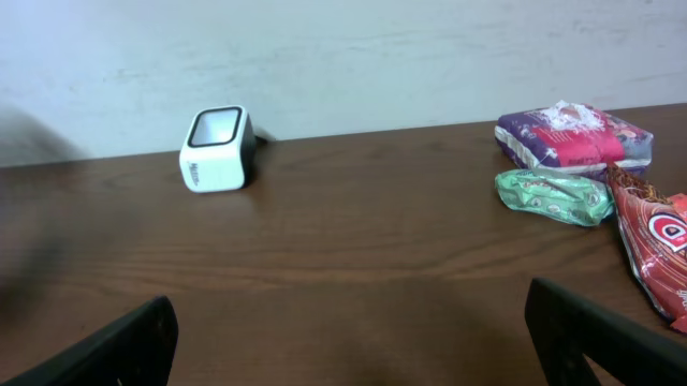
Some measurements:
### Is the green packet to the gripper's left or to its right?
right

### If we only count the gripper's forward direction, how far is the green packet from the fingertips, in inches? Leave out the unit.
9.9

